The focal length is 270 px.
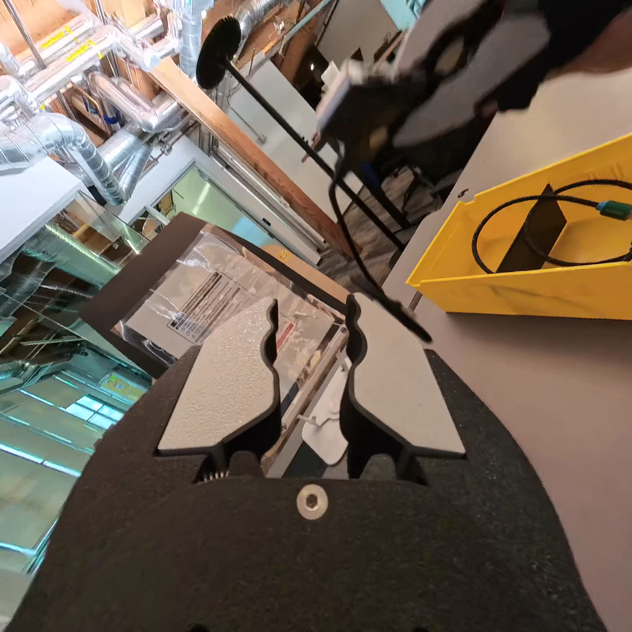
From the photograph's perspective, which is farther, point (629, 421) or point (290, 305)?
point (290, 305)

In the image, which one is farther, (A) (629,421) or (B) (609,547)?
(A) (629,421)

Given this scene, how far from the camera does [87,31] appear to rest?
2113 mm

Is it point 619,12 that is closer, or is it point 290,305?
point 619,12

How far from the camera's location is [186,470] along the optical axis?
57 millimetres

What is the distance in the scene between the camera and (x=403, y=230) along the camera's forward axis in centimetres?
275.2

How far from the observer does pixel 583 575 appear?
0.212 m

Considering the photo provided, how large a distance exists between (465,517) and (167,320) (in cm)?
47.9

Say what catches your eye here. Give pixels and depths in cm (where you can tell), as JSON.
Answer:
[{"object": "green plug", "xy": [612, 208], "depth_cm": 32.5}, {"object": "dark-framed sign board", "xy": [154, 273], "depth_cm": 48.8}, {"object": "grey table", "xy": [513, 393], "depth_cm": 33.3}, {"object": "switch", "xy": [342, 99], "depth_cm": 15.6}, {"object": "black HDMI cable", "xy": [475, 242]}, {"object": "yellow bin", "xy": [513, 294], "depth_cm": 35.2}]

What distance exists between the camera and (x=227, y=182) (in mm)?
3973

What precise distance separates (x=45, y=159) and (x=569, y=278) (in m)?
3.235

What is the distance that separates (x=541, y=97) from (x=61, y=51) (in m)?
3.230

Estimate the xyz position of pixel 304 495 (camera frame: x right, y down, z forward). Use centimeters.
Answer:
(-0.2, 3.5, 5.1)

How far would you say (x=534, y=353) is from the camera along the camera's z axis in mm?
345

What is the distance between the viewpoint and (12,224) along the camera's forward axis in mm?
2013

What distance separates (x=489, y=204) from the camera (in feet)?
1.592

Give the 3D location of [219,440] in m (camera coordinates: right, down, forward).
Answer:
(-0.023, 0.030, 0.063)

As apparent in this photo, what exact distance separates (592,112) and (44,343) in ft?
22.688
